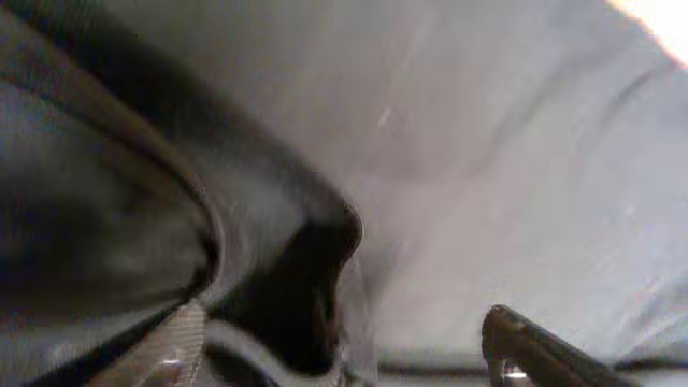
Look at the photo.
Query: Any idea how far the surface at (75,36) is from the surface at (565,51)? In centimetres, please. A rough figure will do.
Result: 17
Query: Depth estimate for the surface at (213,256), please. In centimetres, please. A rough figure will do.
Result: 11
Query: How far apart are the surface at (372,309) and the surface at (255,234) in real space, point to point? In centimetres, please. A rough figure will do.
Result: 6
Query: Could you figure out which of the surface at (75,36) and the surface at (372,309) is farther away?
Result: surface at (372,309)
